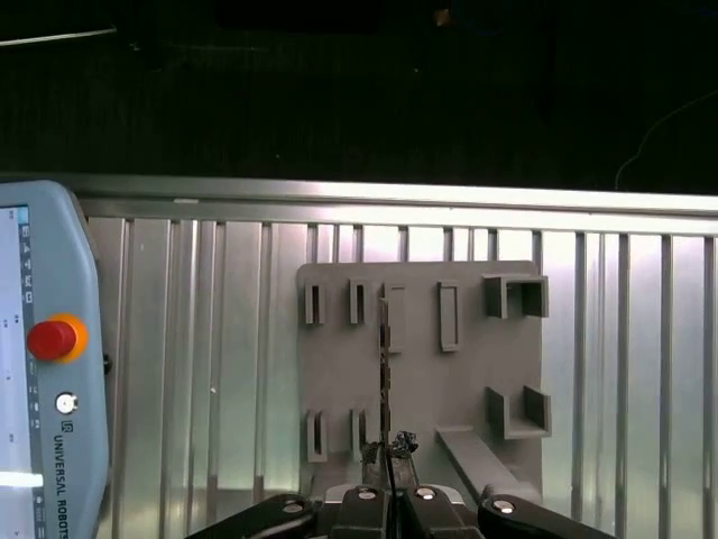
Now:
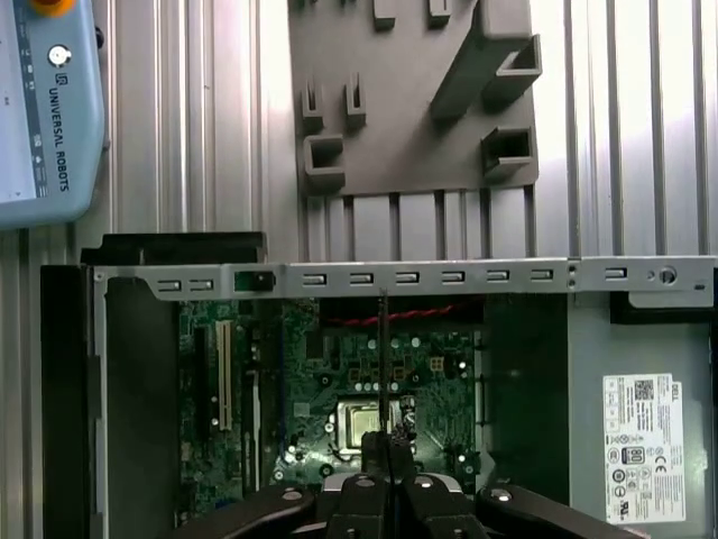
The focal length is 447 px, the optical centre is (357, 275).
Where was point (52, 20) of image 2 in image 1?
[61, 366]
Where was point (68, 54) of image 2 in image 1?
[75, 402]
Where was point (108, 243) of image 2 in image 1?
out of view
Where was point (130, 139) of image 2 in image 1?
[133, 450]
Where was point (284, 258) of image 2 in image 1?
out of view
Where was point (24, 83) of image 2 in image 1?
[29, 420]
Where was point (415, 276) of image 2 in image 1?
out of view
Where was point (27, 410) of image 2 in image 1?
out of view
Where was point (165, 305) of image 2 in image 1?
out of view
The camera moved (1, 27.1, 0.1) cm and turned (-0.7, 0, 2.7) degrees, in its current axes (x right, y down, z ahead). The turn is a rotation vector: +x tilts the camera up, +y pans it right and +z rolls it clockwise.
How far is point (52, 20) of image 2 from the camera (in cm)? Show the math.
Same point in image 1: (61, 366)
Lens distortion: small
Without the rotation = (61, 366) rotated by (0.7, 0, -2.7) degrees = (66, 374)
Parallax in y = 374 - 20 = 354 px
Pixels from centre = 374 - 275 = 99 px
Depth = (focal length · move down - pixels from centre · move ahead) / parallax = (447 · 27.1 - 99 · 0.1) / 354 = (12113.7 - 9.9) / 354 = 12103.8 / 354 = 34.2 cm
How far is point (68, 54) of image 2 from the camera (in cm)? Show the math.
Same point in image 1: (75, 402)
Lens distortion: small
Without the rotation = (75, 402) rotated by (0.7, 0, -2.7) degrees = (82, 409)
Parallax in y = 409 - 54 = 355 px
Pixels from centre = 409 - 275 = 134 px
Depth = (focal length · move down - pixels from centre · move ahead) / parallax = (447 · 27.1 - 134 · 0.1) / 355 = (12113.7 - 13.4) / 355 = 12100.3 / 355 = 34.1 cm
